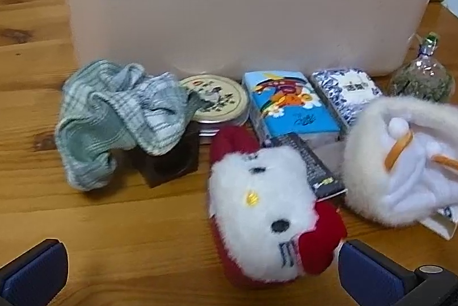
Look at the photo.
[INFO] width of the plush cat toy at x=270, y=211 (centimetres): 5.0
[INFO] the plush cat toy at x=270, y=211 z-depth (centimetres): 17.6
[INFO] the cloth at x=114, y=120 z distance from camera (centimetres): 20.3
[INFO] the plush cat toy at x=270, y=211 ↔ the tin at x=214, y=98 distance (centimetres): 11.5
